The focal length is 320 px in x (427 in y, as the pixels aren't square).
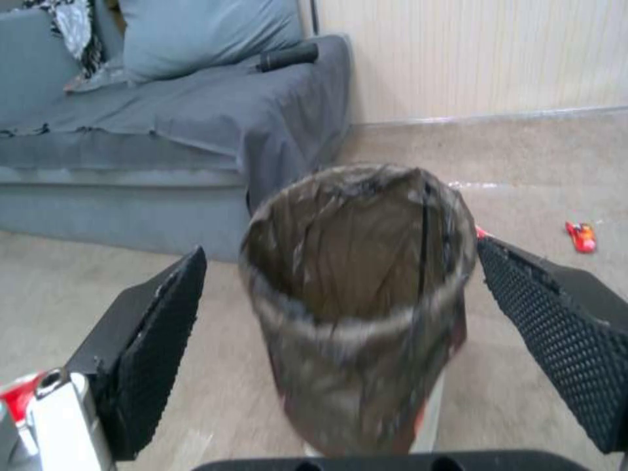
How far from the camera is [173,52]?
1.12m

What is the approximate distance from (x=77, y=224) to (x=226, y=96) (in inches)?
25.74

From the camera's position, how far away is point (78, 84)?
1377 mm

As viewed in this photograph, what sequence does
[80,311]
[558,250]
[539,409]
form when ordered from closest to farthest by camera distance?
[539,409] → [558,250] → [80,311]

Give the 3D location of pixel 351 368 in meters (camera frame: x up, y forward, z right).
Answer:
(-0.080, 0.266, 0.033)

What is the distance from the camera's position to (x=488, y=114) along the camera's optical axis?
1214 mm

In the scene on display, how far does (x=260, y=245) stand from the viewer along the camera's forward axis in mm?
388

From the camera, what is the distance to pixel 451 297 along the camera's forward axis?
10.53 inches

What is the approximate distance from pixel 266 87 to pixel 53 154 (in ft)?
2.01

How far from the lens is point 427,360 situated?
282mm

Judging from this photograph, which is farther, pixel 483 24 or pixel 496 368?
pixel 483 24

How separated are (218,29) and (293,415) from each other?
3.516ft

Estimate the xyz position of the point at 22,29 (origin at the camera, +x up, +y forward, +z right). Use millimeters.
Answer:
(646, 1302, -1180)

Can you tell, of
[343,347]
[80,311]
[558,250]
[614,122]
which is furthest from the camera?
[614,122]

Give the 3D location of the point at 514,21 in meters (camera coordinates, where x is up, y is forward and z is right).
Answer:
(0.550, 1.063, 0.683)

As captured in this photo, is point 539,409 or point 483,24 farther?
point 483,24

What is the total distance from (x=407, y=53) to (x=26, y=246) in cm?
147.9

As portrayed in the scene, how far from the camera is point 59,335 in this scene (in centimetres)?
75.4

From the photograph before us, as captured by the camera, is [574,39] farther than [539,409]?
Yes

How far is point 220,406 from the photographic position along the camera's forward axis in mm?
547

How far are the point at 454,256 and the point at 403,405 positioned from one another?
0.12 metres

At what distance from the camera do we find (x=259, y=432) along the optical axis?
0.51 meters

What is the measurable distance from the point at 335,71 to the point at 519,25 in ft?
2.09
